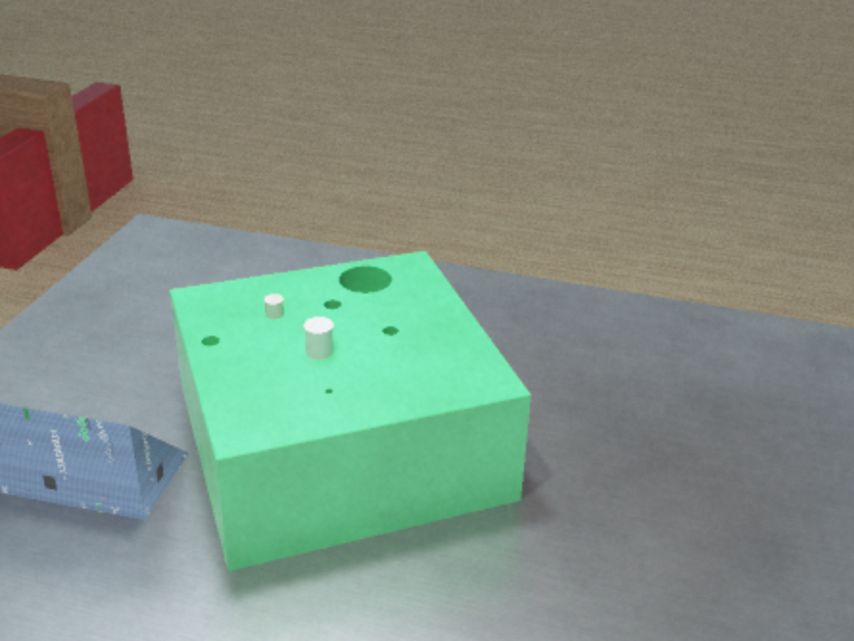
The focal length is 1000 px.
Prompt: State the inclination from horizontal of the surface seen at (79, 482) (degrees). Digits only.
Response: 90

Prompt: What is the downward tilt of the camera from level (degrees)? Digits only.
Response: 33

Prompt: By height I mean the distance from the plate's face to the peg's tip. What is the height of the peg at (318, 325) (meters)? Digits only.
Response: 0.016

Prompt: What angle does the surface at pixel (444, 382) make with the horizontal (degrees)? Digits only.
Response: 0

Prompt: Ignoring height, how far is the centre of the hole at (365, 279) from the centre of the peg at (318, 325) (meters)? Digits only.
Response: 0.075

